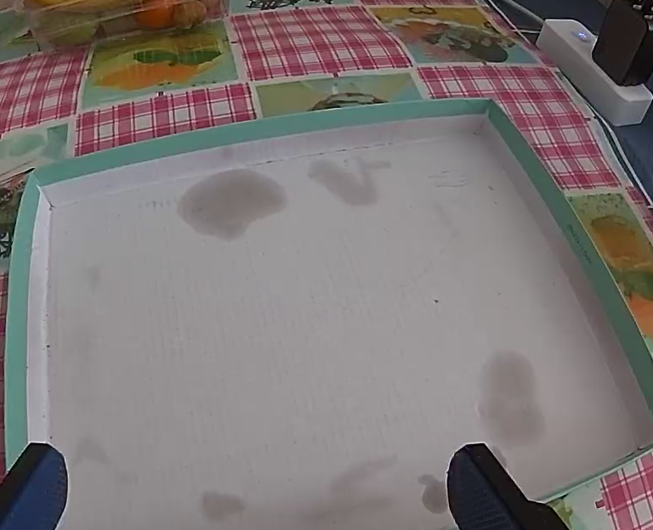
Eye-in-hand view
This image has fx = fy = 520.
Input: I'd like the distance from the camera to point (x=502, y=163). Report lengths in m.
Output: 0.321 m
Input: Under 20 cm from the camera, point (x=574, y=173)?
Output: No
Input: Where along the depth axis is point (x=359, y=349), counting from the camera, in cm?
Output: 24.3 cm
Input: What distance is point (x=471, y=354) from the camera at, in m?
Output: 0.246 m
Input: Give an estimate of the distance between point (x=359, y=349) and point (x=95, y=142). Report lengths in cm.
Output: 22.0 cm
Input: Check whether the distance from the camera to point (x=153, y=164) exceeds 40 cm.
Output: No
